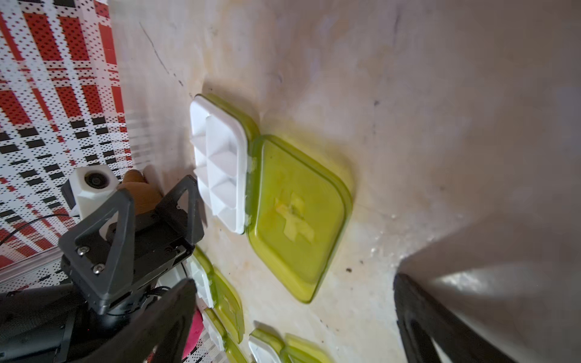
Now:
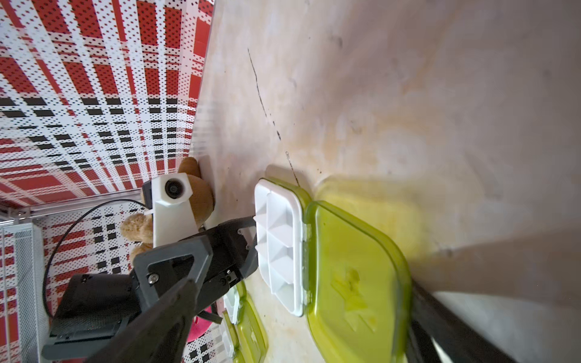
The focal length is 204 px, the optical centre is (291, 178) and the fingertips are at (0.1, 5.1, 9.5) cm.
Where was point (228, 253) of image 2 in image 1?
[171, 228]
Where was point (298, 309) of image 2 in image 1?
[239, 229]
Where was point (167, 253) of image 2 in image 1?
[91, 220]
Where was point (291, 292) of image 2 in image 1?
[233, 215]
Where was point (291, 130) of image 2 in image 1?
[187, 70]
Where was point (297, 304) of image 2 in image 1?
[239, 225]
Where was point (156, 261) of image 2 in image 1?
[82, 233]
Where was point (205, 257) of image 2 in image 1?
[128, 204]
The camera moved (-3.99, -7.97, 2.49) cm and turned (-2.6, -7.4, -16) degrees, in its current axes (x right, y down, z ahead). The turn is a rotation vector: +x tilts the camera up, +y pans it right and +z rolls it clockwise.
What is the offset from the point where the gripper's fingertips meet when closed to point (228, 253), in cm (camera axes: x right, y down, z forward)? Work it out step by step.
Match in image 1: (171, 228)
Lens distortion: small
Without the rotation = (171, 228) rotated by (2.6, 7.4, 16) degrees = (197, 187)
Shift in y = 187 − 253 = -66 px
Pixels from centre = 187 − 178 = 9 px
Depth = (focal length × move down − pixels from centre × move ahead) ÷ shift = (204 × (-7.97) − 9 × 2.49) ÷ (-66) = (-1625.88 − 22.41) ÷ (-66) = -1648.29 ÷ (-66) = 25.0 cm
Right of the camera ≈ -7.7 cm
Down from the camera ≈ 8.6 cm
Offset = (right, down, depth) − fingertips = (-7.7, 8.6, 25.0) − (0.1, 5.1, 9.5) = (-7.8, 3.5, 15.5) cm
Between the fingers? no
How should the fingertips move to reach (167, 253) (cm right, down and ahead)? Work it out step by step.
Match in image 1: (91, 220)
Lens distortion: small
Without the rotation = (91, 220) rotated by (2.6, 7.4, 16) degrees = (135, 160)
Shift in y = 160 − 253 = -93 px
Pixels from centre = 160 − 178 = -18 px
Depth = (focal length × move down − pixels from centre × move ahead) ÷ shift = (204 × (-7.97) − (-18) × 2.49) ÷ (-93) = (-1625.88 − (-44.82)) ÷ (-93) = -1581.06 ÷ (-93) = 17.0 cm
Right of the camera ≈ -10.4 cm
Down from the camera ≈ 5.9 cm
Offset = (right, down, depth) − fingertips = (-10.4, 5.9, 17.0) − (0.1, 5.1, 9.5) = (-10.5, 0.8, 7.5) cm
Between the fingers? no
